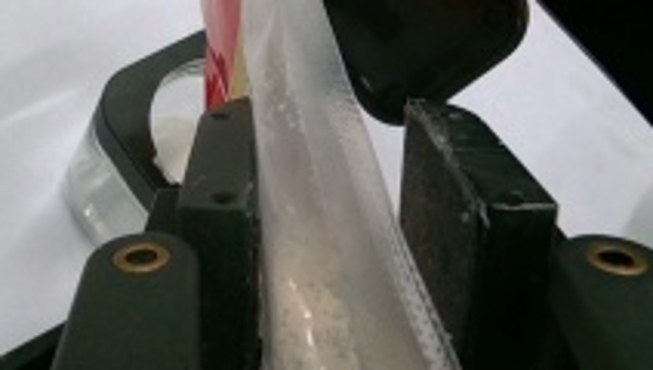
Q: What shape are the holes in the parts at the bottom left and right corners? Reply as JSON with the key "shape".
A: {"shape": "round"}
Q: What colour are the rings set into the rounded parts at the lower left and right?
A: They're a brassy gold colour.
Q: Estimate the depth separation of pixel [552, 38] relative to pixel [100, 220]. Round it. Reply in plain English.
A: Behind pixel [100, 220], at a greater camera distance, sits pixel [552, 38], by 21 centimeters.
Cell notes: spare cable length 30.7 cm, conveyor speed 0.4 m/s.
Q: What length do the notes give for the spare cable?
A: The spare cable is listed as 30.7 cm long.
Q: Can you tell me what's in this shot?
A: A dark gripper with its two jaws on either side of a translucent plastic bag or wrapper, with a clear item with a dark rim, something red and a dark rounded object behind, over a pale surface.
